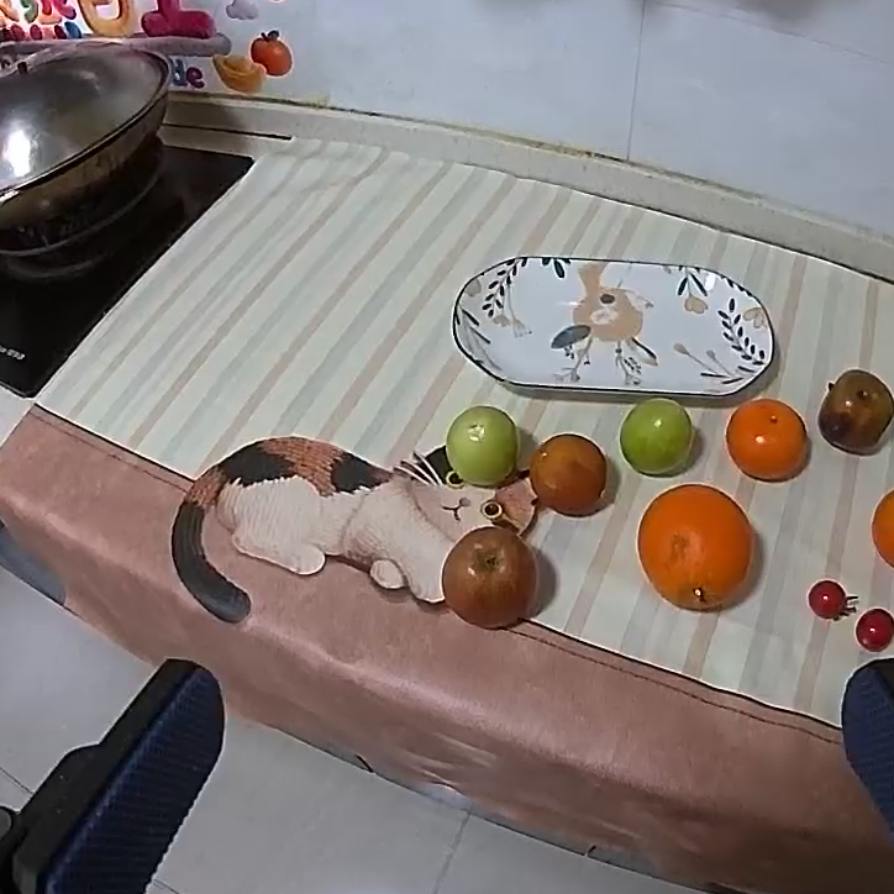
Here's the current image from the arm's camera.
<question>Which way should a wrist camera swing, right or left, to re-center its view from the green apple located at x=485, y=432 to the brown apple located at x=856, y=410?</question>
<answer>Right</answer>
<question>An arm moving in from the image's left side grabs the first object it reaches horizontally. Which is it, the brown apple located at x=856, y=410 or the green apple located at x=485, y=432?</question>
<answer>The green apple</answer>
